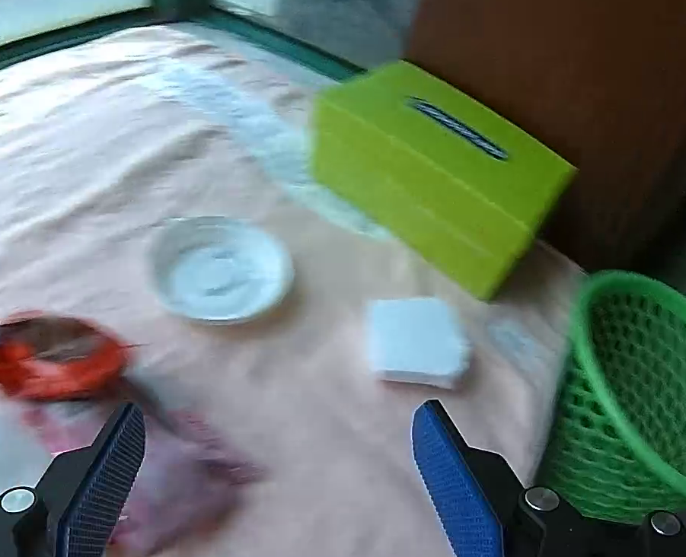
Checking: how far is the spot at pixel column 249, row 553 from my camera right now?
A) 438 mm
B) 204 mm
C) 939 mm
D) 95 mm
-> B) 204 mm
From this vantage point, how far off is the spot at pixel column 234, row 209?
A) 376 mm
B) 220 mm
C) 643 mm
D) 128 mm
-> A) 376 mm
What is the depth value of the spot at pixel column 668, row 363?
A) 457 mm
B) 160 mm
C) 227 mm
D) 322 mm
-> A) 457 mm
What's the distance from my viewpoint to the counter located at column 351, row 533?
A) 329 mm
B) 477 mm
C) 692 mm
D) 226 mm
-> D) 226 mm
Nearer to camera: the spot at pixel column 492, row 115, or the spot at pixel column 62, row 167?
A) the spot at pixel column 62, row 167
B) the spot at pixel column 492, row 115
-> A) the spot at pixel column 62, row 167
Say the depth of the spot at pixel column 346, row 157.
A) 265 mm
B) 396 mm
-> B) 396 mm
